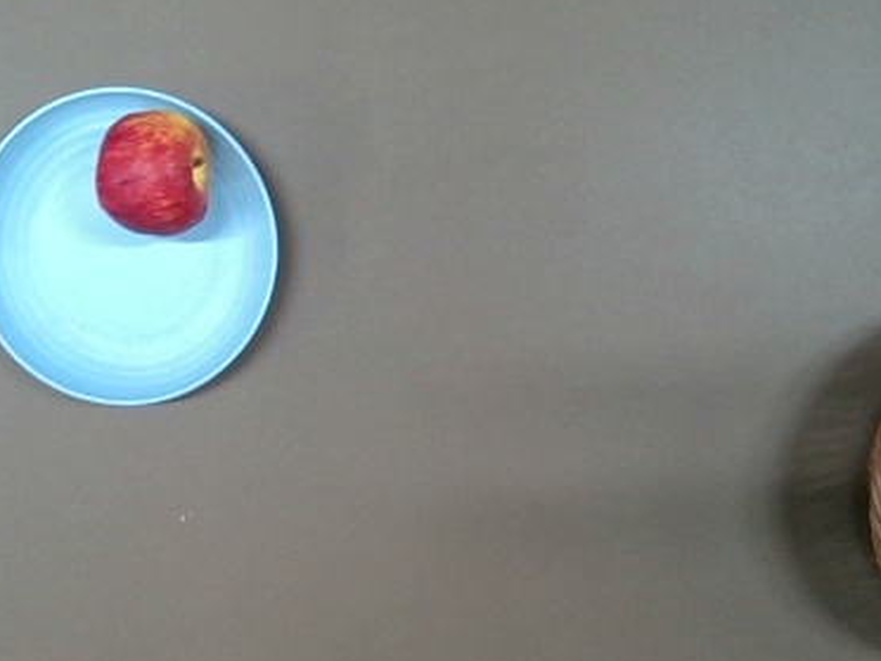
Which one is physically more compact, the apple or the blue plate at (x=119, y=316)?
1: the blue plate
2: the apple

2

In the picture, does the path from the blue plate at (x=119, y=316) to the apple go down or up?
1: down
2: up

2

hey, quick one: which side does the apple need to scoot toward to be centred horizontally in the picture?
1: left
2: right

2

